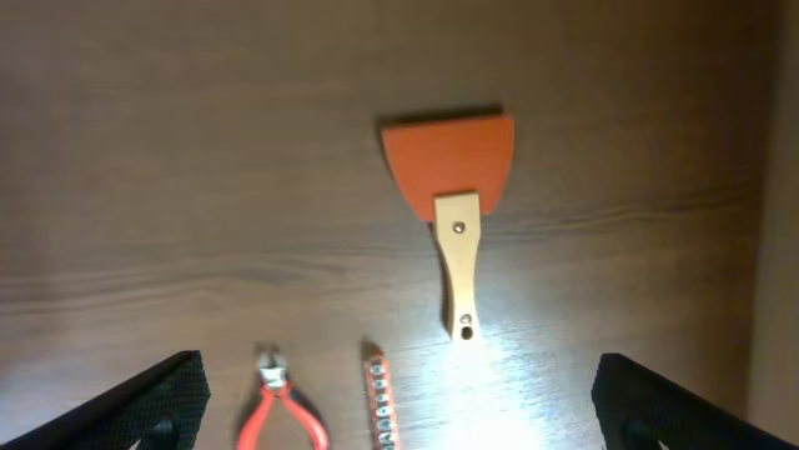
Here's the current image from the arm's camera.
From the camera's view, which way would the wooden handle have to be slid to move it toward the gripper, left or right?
left

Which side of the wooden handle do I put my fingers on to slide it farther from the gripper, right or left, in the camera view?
left

